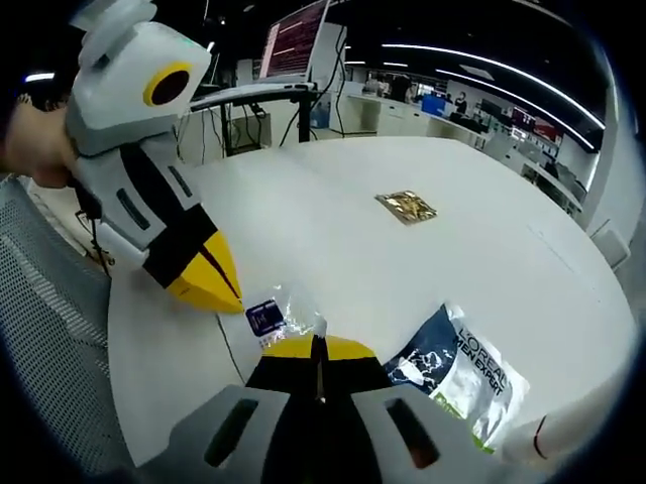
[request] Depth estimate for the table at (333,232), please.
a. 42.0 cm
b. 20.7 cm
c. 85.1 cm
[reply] b.
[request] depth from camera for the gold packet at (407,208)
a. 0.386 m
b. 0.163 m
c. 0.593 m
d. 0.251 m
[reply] d.
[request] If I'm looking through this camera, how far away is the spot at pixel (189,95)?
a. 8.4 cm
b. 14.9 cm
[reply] a.
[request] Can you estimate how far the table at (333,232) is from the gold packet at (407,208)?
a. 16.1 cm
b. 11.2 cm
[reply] b.
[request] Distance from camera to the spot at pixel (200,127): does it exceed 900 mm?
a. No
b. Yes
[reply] b.
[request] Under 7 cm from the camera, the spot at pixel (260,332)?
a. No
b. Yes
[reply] a.
